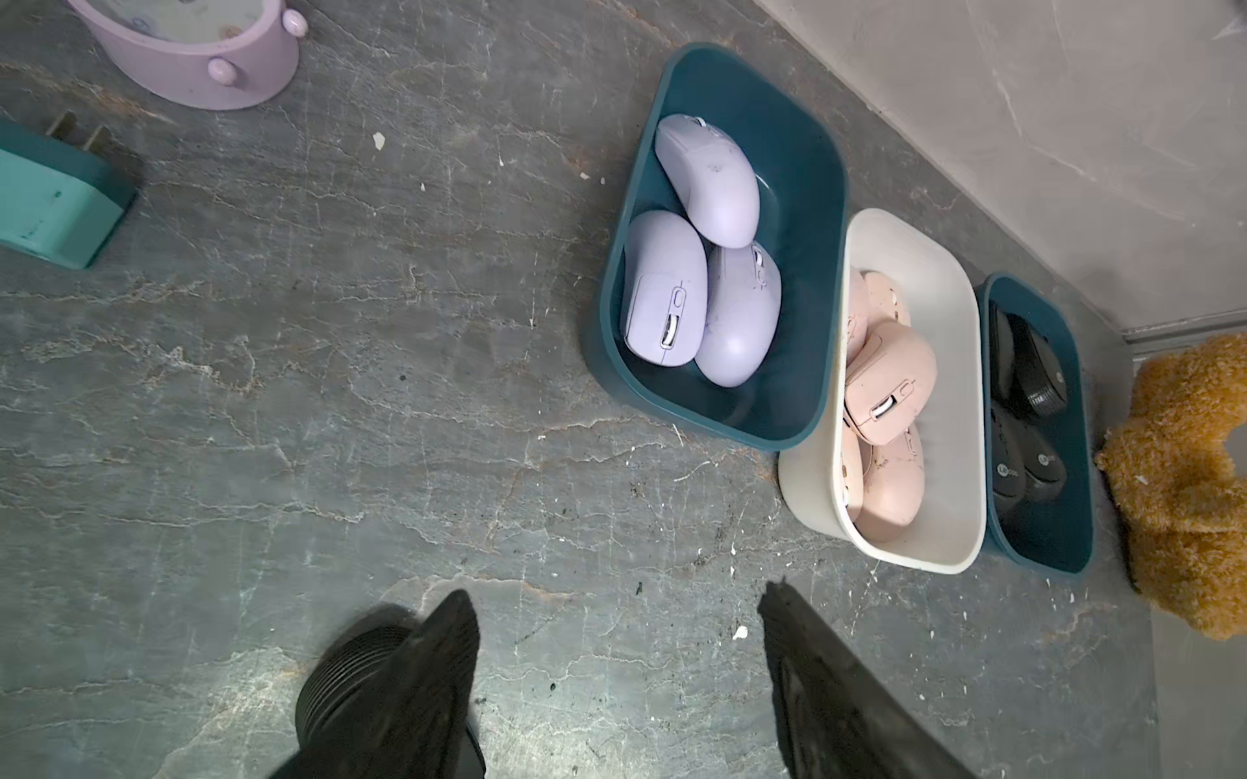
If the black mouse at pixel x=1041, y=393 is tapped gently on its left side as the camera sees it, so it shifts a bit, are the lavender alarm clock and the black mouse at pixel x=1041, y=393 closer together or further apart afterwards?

further apart

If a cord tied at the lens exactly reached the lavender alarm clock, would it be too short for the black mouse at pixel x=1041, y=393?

yes

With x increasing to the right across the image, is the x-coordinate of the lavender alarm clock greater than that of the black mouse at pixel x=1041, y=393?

no

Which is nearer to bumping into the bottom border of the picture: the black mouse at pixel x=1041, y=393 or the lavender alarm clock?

the black mouse

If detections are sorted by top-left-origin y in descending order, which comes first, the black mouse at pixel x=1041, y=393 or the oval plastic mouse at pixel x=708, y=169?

the black mouse

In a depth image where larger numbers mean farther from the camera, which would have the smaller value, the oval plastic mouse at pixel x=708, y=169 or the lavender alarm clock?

the lavender alarm clock

